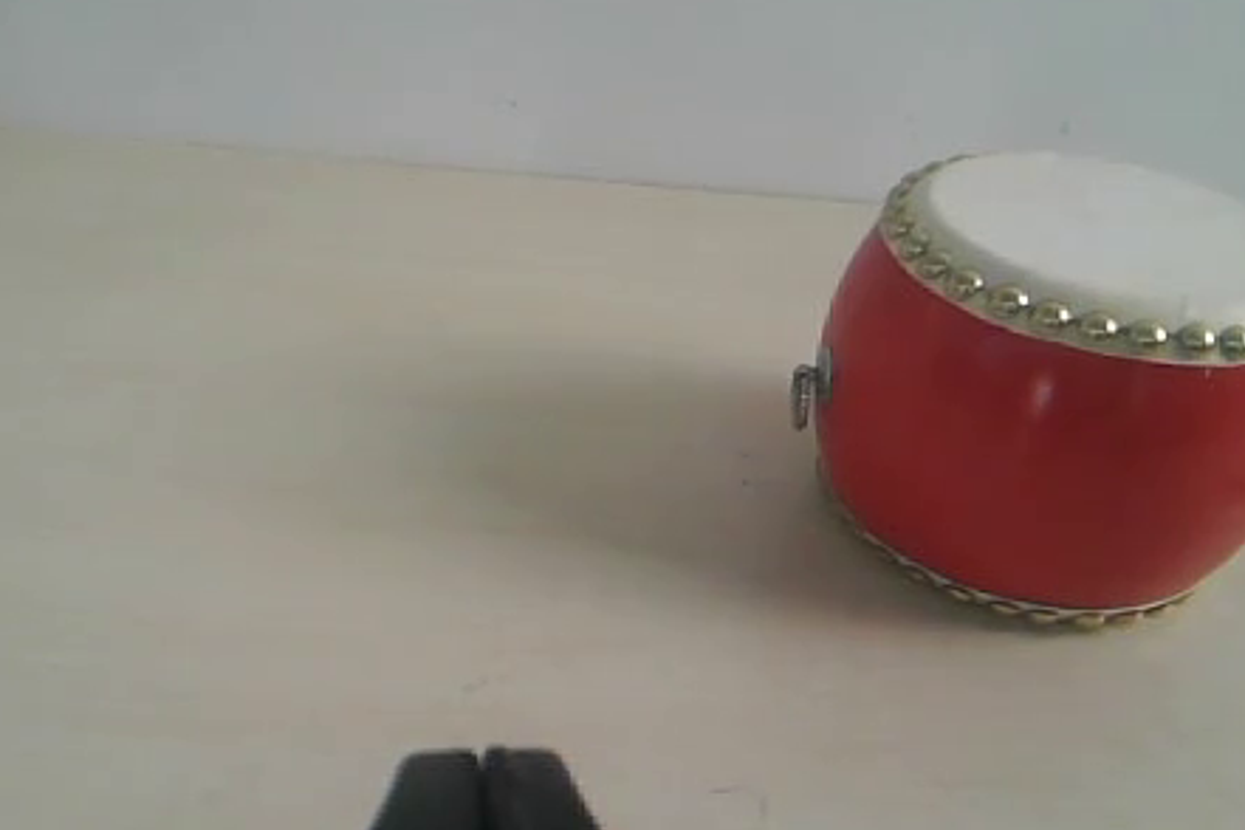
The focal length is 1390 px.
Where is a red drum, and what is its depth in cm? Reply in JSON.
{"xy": [1065, 388], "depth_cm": 36.3}
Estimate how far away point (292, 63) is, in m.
0.653
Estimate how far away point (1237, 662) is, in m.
0.408
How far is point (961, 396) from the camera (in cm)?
37.9
